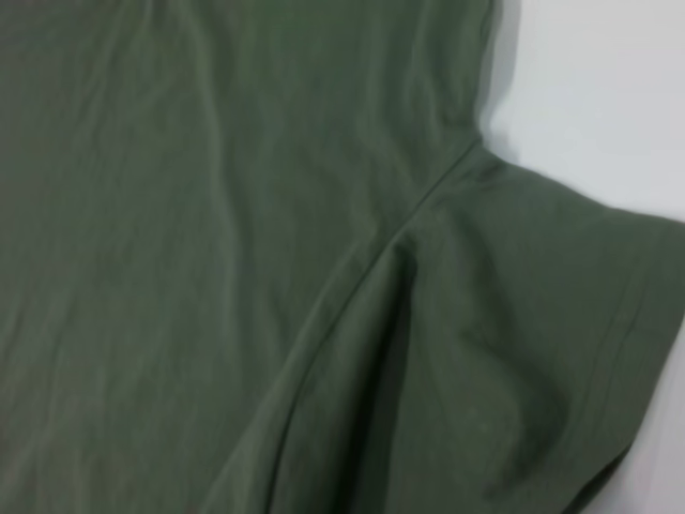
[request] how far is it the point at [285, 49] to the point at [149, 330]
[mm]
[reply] 166 mm
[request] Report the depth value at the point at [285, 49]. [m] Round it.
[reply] 0.36 m
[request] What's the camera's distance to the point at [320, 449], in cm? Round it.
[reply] 26 cm
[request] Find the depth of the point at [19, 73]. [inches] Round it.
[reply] 19 in
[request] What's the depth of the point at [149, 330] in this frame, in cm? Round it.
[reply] 32 cm
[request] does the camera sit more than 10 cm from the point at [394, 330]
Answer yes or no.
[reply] yes
